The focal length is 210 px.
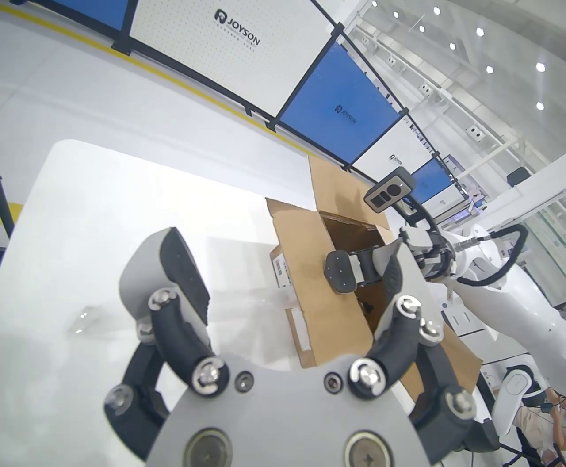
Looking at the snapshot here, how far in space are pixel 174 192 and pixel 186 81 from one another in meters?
2.076

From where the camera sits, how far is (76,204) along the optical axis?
28.9 centimetres

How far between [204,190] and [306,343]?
1.226 ft

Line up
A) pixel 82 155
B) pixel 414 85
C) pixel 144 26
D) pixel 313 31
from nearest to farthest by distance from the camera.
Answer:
pixel 82 155
pixel 144 26
pixel 313 31
pixel 414 85

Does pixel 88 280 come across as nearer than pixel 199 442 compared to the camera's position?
No

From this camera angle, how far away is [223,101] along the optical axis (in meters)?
2.085

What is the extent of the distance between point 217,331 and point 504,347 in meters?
3.302

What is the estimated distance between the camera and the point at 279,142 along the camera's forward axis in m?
2.395

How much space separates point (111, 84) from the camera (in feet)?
4.152

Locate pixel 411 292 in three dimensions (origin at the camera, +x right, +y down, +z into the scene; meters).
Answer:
(0.053, 0.026, 0.090)

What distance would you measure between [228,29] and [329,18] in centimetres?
86.5

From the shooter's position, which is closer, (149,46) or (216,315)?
(216,315)

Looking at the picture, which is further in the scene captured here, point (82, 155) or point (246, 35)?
point (246, 35)

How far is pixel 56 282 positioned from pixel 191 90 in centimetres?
215.9

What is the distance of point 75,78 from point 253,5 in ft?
4.557

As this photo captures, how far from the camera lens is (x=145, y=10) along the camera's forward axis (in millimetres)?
1392

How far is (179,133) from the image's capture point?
143.7 cm

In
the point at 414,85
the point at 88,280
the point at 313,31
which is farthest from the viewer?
the point at 414,85

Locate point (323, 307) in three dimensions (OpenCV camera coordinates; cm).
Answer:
(4.3, 9.1, 25.9)

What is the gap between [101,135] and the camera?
1.043m

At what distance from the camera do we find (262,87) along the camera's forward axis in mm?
2097

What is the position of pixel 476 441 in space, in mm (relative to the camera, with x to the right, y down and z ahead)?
(1272, 1415, 1222)

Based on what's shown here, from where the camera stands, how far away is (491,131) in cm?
455.8
